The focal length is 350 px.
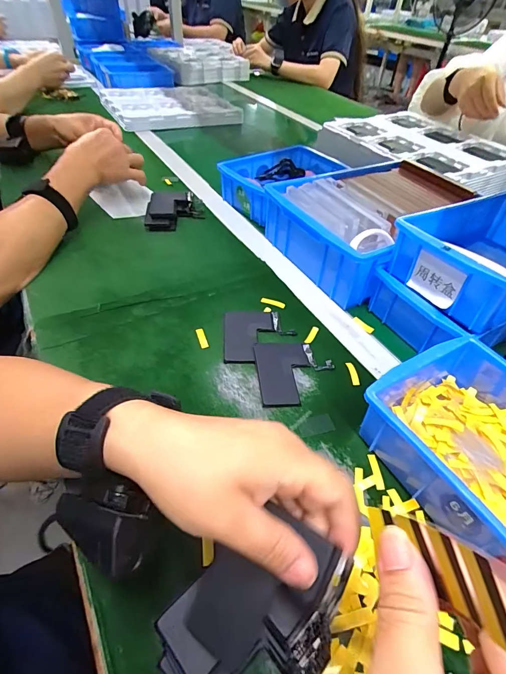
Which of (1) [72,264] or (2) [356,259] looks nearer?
(2) [356,259]

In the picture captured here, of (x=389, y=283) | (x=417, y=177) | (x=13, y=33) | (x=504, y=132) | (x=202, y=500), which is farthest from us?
(x=13, y=33)

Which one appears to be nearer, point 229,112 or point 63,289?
point 63,289

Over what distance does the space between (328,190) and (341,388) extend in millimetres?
296

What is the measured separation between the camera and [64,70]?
0.966 metres

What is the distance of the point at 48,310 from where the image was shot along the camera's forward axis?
1.332ft

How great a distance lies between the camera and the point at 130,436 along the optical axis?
18.1cm

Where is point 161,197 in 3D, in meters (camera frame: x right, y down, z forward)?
(-0.151, -0.230, 0.578)

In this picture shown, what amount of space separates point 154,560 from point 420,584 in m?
0.171

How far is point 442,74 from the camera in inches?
35.74

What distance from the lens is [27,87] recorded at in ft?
3.359

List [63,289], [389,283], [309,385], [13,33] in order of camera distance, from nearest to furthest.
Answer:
[309,385]
[389,283]
[63,289]
[13,33]

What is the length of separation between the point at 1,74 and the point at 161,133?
578 millimetres

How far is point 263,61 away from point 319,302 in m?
1.443

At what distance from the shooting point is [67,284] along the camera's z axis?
1.460 ft

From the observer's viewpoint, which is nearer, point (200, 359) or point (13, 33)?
point (200, 359)

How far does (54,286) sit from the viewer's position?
1.450 feet

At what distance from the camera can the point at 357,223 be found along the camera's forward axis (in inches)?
17.77

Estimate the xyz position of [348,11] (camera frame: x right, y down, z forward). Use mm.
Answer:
(343, -1163, 1255)

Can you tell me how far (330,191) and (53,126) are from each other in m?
0.526

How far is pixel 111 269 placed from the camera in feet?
1.552

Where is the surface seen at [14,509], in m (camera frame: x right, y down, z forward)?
(-0.632, 0.456, 0.932)

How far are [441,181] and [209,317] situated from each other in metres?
0.452
